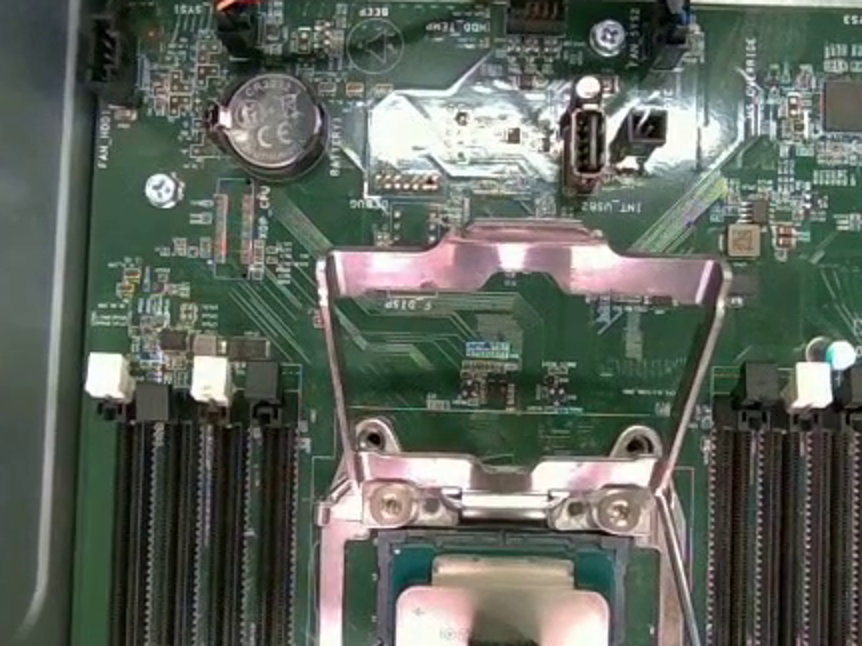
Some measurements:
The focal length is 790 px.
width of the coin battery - 0.9 inches
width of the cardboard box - no cardboard box in view
